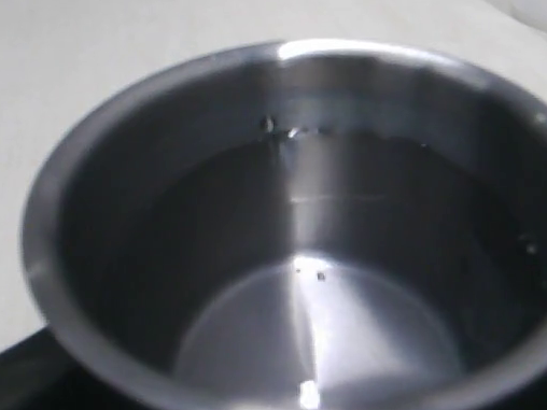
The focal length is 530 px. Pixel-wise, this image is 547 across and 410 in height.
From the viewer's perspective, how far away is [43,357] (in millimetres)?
72

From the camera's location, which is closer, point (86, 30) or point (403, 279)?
point (403, 279)

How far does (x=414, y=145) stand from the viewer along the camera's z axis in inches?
4.59

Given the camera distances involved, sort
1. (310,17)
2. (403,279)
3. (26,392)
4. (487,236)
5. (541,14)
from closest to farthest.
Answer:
(26,392)
(487,236)
(403,279)
(541,14)
(310,17)

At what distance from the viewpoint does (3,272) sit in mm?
179

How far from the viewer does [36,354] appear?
0.073 meters

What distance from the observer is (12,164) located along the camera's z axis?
0.729 feet

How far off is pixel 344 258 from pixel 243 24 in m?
0.204

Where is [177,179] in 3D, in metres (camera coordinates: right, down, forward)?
(-0.021, -0.006, 0.117)

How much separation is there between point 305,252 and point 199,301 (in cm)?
2.9

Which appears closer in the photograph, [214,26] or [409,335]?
[409,335]

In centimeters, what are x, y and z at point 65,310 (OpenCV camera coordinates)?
(-2.6, 1.3, 7.0)

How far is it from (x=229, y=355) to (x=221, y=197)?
0.120 ft

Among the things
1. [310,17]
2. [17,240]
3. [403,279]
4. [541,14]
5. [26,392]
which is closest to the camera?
[26,392]

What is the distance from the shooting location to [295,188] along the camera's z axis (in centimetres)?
13.1

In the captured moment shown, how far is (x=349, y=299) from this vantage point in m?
0.133

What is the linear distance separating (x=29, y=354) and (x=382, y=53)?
0.083 meters

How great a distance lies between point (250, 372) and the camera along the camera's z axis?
0.125 m

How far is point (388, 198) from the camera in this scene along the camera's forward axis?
0.417 ft

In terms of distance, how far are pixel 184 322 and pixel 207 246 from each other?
18mm

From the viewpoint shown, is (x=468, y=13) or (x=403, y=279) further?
(x=468, y=13)

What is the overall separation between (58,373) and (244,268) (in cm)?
7.1

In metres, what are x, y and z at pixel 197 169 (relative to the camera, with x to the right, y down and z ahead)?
(-0.017, -0.008, 0.119)
